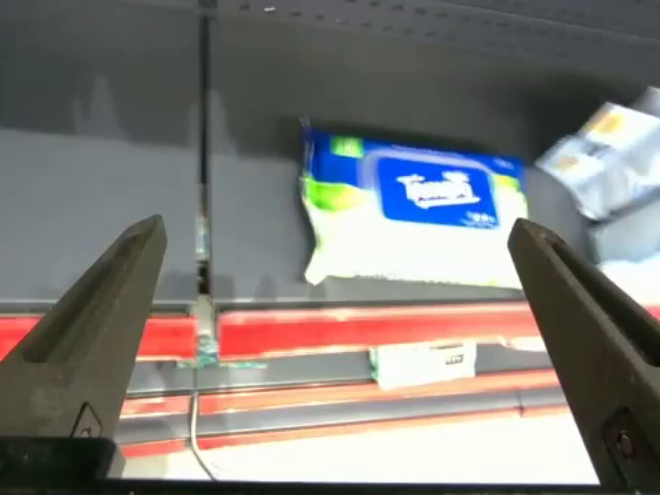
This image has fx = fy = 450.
Query: What is the Euclidean distance between the blurred grey pack located at 626,179 and the wet-wipe pack located at 414,213 (millimeters)?
Result: Around 219mm.
Query: How much farther from the viewer is the blurred grey pack located at 626,179 than the spot at 480,274 (millimeters)?
Result: Around 63mm.
Query: Is the wet-wipe pack located at 414,213 at less than 200mm from the camera?
Result: No.
Query: Depth to the spot at 410,50, please. Measure in millimeters.
Result: Around 483mm.
Query: Give me the depth of the spot at 73,156. Measure in millimeters.
Result: Around 319mm.
Query: depth of the spot at 172,57
Measure in millimeters.
Result: Around 384mm.
